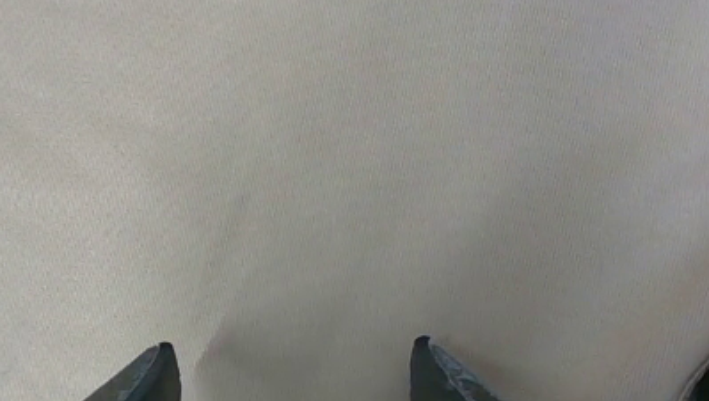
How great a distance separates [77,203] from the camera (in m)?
0.169

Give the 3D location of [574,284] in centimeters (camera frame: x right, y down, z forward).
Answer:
(4.3, 1.7, 15.2)

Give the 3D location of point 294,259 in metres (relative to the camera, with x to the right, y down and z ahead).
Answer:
(-0.013, 0.013, 0.160)

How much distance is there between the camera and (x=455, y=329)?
15.4 centimetres

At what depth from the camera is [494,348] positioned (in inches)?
6.00

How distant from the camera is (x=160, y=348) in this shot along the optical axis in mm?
140

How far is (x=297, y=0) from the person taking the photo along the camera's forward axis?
0.549 feet

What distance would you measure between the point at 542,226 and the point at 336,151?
44 millimetres

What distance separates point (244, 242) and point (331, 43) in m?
0.046

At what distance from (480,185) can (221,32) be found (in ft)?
0.212

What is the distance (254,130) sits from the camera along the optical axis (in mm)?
165

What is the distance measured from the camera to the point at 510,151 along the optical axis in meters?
0.157

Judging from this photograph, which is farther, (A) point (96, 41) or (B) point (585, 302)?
(A) point (96, 41)

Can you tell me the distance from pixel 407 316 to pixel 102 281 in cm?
6.8

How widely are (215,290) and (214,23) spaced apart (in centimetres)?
5.8

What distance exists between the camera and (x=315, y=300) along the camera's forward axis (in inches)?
6.24

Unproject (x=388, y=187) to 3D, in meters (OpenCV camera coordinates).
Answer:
(0.007, -0.002, 0.159)

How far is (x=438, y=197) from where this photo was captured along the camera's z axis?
158 millimetres

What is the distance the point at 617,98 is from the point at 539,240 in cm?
3.1
